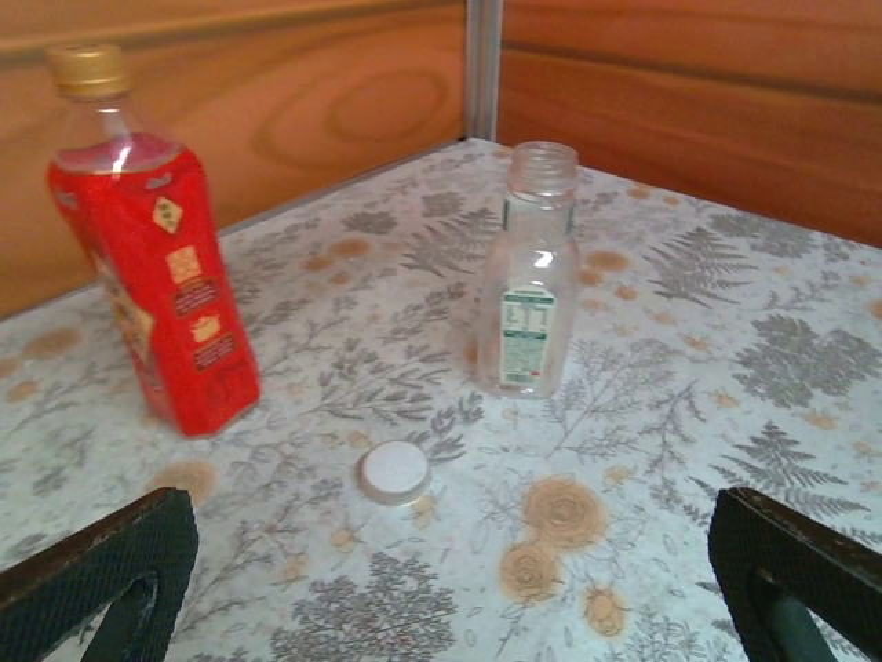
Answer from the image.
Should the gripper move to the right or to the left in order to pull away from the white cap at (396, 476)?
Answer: right
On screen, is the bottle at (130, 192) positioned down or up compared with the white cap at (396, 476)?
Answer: up
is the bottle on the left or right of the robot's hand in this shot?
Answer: left
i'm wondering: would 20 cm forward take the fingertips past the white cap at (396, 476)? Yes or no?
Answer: yes
